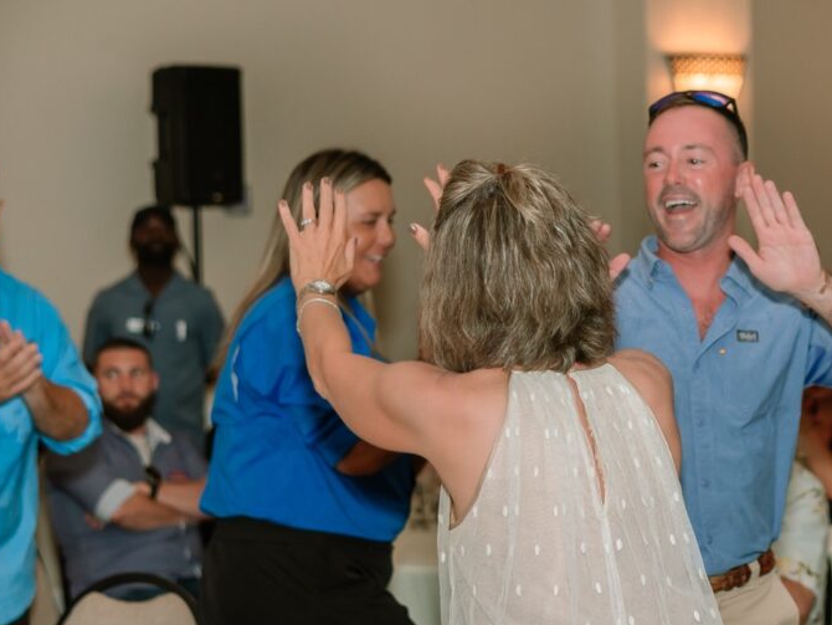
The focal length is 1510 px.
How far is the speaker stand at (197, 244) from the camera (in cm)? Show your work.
Edges: (197, 206), (197, 281)
True span ≈ 38.0 cm
Span in the image = 281 − 206 = 75 px
Distance from the camera = focal length × true span / span in the image = 1510 × 38.0 / 75 = 765.1 cm
